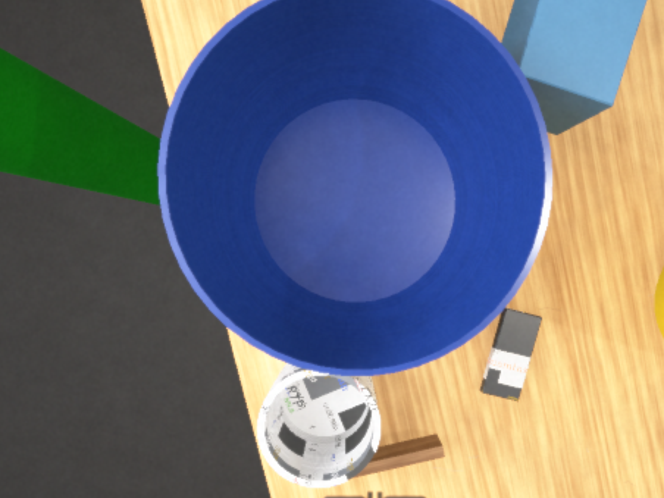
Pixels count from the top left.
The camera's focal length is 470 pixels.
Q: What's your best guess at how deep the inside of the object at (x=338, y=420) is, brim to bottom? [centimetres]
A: 6.3 cm
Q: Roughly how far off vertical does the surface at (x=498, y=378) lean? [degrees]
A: 90 deg
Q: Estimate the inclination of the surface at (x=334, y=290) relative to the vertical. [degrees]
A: 89 deg
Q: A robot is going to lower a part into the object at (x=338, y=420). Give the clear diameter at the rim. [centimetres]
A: 6.2 cm
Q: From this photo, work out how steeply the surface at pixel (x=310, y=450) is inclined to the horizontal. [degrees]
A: 89 deg
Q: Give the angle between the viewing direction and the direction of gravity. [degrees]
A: 2 deg
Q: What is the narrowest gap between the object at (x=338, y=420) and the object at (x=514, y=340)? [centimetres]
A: 7.6 cm
